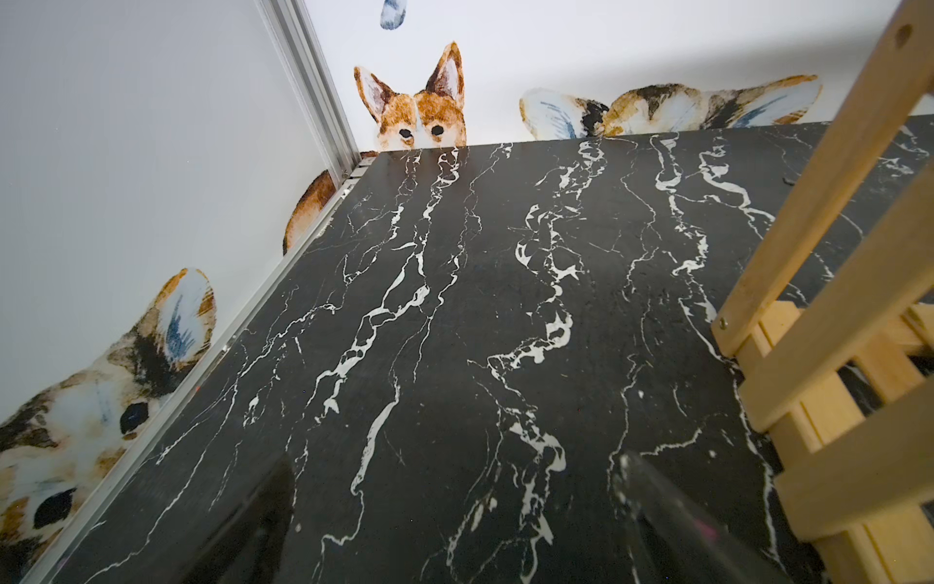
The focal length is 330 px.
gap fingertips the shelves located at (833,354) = 13.7 centimeters.
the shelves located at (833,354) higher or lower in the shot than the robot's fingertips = Higher.
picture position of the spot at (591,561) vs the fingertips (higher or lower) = Lower.
